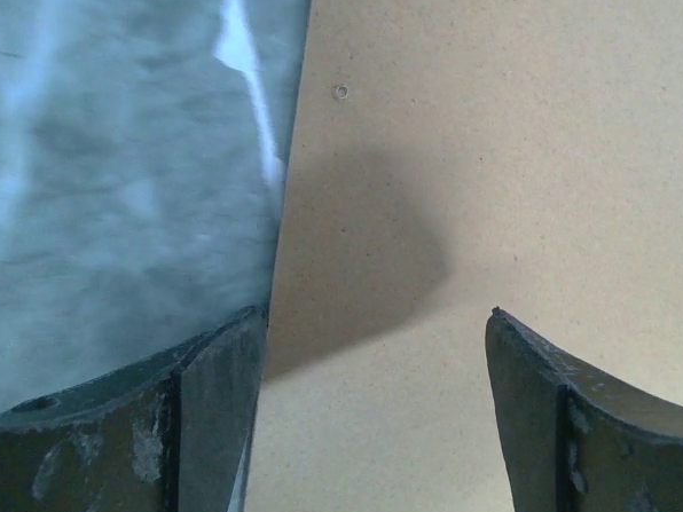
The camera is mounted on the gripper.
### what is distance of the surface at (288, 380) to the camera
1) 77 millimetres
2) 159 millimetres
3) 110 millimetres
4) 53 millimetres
2

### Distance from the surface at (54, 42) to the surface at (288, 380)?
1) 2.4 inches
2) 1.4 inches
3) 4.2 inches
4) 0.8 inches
3

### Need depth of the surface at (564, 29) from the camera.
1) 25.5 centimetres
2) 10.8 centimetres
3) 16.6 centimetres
3

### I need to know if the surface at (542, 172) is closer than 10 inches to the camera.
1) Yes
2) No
1

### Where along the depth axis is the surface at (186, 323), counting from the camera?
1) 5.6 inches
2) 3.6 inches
1

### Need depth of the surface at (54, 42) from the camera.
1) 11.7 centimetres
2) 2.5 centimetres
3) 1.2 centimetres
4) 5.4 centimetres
1

